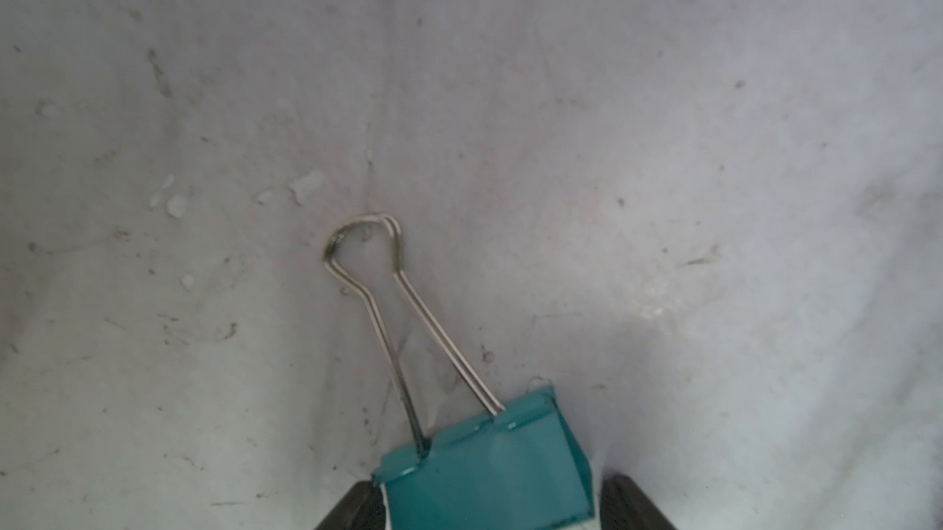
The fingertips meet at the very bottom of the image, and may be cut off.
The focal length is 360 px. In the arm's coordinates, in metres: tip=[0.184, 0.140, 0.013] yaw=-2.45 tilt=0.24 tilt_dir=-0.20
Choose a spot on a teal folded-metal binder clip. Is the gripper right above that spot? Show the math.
Teal folded-metal binder clip: pixel (481, 513)
Spot straight below the gripper: (490, 498)
Error right in the image: about 0.000 m
Error up in the image: about 0.004 m
Image right, in the arm's axes = (cos(yaw), sin(yaw)) = (cos(-2.45), sin(-2.45)) = (-0.770, -0.638)
Image up, in the arm's axes = (-sin(yaw), cos(yaw)) = (0.638, -0.770)
Move = error right * image right + error up * image up = 0.000 * (-0.770, -0.638) + 0.004 * (0.638, -0.770) = (0.003, -0.003) m
Goal = tip + move = (0.184, 0.140) + (0.003, -0.003) = (0.187, 0.137) m
Distance to move = sqrt(0.003^2 + (-0.003)^2) = 0.004 m
Lined up (within 0.02 m)? 0.004 < 0.02, so yes
